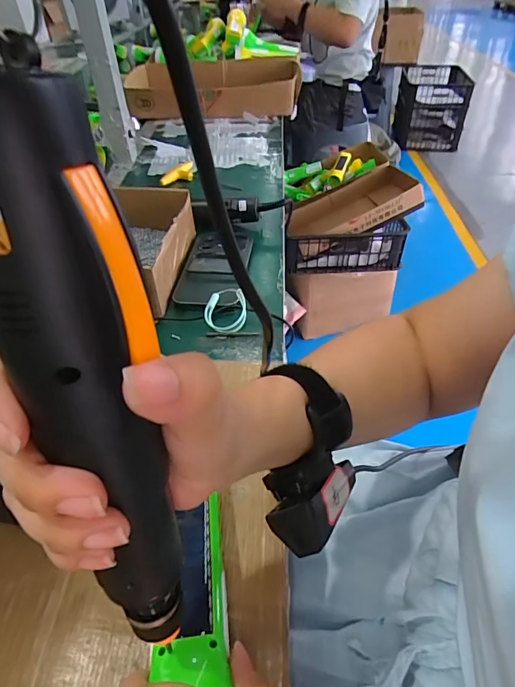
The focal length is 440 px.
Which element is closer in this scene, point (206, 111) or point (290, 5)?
point (206, 111)

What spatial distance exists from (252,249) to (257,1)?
4.156 ft

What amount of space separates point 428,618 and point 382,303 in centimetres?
127.6

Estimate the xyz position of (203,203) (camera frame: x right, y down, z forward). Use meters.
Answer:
(-0.079, -0.206, 0.642)

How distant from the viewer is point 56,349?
0.401 ft

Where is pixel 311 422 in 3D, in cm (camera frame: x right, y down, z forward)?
(3.1, 4.4, 24.5)

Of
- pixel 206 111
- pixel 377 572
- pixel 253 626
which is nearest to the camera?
pixel 253 626

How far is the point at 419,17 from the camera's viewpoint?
2.237m

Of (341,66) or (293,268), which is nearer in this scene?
(293,268)

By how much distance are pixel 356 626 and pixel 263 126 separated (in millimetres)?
955

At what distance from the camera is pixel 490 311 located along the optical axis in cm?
29.6

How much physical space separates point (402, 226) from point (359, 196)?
20.5cm

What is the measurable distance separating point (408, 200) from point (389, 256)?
16.7 centimetres

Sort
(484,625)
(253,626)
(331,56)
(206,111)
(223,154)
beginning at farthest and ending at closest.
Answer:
(331,56), (206,111), (223,154), (253,626), (484,625)

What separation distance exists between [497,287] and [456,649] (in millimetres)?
212

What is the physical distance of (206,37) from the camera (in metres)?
1.118

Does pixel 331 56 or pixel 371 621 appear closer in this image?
pixel 371 621

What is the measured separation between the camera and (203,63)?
3.746 feet

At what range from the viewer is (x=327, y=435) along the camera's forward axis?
9.76 inches

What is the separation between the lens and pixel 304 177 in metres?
1.569

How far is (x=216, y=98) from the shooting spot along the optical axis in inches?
39.33

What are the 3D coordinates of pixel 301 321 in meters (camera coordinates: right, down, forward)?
(0.147, -0.074, 1.462)

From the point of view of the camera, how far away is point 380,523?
0.379 meters
